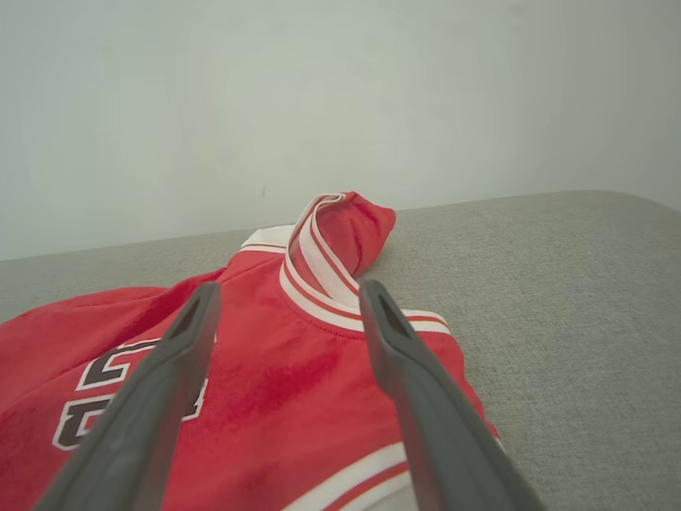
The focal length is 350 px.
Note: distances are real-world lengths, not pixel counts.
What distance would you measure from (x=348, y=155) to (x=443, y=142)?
0.479 feet

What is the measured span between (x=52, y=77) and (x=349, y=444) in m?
0.681

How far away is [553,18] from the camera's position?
0.500m

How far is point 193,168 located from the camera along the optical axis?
1.874 ft

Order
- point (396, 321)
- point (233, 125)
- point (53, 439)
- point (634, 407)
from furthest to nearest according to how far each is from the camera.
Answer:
point (233, 125), point (634, 407), point (53, 439), point (396, 321)

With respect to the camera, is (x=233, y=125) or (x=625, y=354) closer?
(x=625, y=354)

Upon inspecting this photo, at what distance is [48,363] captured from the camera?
19.4cm

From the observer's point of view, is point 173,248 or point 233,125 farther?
point 233,125

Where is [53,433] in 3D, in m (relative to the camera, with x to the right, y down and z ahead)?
(-0.143, 0.089, 0.149)

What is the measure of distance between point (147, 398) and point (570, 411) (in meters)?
0.201

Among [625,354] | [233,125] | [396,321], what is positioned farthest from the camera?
[233,125]

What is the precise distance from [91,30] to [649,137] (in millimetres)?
843

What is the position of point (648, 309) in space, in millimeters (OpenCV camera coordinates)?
(204, 36, 242)

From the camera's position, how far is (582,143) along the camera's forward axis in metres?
0.570

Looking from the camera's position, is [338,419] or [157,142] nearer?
[338,419]

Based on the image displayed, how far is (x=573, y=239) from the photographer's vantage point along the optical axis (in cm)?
33.1

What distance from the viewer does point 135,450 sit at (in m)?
0.055

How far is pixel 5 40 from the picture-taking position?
47.7 centimetres

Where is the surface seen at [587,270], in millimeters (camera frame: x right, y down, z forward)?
(191, 12, 285)

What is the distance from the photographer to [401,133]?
1.835ft

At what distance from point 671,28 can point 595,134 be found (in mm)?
152

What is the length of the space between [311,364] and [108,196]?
586 mm

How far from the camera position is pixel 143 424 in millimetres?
59
